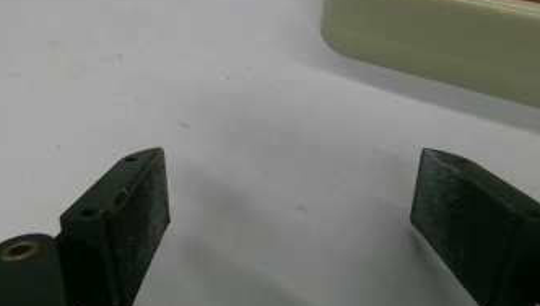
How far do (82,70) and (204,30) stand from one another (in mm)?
57

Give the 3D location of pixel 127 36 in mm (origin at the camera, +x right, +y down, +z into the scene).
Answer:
(-66, -54, 163)

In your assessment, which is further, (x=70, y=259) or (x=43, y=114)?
(x=43, y=114)

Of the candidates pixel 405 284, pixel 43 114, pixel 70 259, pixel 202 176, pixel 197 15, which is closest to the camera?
pixel 70 259

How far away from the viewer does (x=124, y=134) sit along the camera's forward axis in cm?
13.4

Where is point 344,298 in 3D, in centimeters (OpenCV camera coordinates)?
(2.1, 4.1, 9.9)

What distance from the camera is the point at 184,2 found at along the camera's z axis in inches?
6.75

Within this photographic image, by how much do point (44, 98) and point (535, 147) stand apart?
187mm

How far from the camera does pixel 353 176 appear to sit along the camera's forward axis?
118mm

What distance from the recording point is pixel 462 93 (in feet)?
0.427

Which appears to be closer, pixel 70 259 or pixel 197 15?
pixel 70 259

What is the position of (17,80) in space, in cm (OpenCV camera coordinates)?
(-11.3, -3.2, 15.5)

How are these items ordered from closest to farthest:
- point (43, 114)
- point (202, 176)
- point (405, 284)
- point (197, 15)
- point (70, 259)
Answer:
point (70, 259) < point (405, 284) < point (202, 176) < point (43, 114) < point (197, 15)

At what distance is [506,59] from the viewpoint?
116 mm

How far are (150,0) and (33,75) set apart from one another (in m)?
0.065

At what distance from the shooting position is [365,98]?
0.437 feet

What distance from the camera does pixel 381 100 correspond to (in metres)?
0.132

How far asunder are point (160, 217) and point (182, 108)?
0.055 m

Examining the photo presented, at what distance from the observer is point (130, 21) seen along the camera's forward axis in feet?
0.550

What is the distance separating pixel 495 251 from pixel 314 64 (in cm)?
9.7

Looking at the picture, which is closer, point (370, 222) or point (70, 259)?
point (70, 259)

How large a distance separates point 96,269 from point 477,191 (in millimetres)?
75

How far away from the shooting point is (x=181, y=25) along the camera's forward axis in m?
0.163
